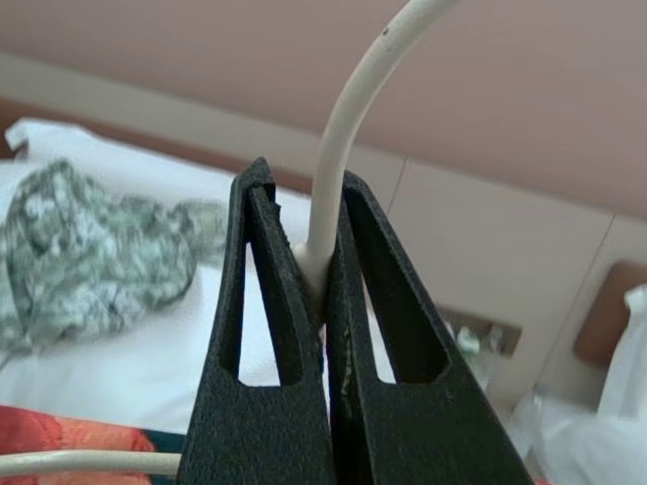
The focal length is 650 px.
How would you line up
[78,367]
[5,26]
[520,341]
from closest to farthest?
[78,367]
[5,26]
[520,341]

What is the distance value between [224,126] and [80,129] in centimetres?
34.7

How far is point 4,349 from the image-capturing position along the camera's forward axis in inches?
35.28

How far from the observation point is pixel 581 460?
5.096ft

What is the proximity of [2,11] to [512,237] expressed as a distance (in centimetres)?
141.6

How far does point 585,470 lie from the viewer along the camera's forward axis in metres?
1.54

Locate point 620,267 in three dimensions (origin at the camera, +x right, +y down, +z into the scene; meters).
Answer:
(0.770, 0.062, 1.801)

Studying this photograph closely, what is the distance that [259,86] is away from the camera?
1585 millimetres

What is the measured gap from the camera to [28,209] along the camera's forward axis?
978 millimetres

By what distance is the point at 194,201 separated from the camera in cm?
117.1

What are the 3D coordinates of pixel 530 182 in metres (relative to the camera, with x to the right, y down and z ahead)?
(0.519, -0.155, 1.714)

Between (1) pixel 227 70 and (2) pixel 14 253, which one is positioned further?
(1) pixel 227 70

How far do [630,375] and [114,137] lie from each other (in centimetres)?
142.9

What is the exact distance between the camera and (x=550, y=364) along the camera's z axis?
188.4cm

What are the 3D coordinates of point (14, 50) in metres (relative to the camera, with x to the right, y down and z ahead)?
(-0.772, -0.481, 1.535)

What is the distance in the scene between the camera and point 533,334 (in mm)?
1856

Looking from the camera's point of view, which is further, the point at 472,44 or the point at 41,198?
the point at 472,44

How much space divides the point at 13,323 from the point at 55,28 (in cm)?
92.7

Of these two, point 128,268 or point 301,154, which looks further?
point 301,154

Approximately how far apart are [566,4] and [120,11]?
1073mm

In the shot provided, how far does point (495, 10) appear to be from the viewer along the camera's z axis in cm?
158.8

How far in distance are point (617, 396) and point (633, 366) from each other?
0.09m

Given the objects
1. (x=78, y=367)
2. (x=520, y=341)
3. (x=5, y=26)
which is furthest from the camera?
(x=520, y=341)
